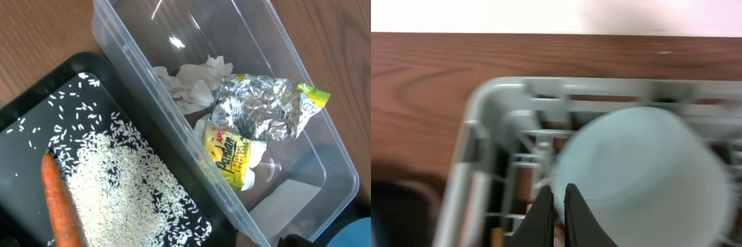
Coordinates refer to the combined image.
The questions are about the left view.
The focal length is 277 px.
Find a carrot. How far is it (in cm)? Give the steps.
Position in the image: (63, 218)
Endpoints: (49, 218), (76, 212)
Span in the image = sqrt((76 - 49)^2 + (218 - 212)^2) = 28 px
Physical span: about 2.6 cm
Depth = focal length * physical span / span in the image = 277 * 2.6 / 28 = 25.7 cm
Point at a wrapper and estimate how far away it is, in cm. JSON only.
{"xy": [235, 157], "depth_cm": 30.9}
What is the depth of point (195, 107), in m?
0.300
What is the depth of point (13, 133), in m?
0.274
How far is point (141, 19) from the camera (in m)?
0.307
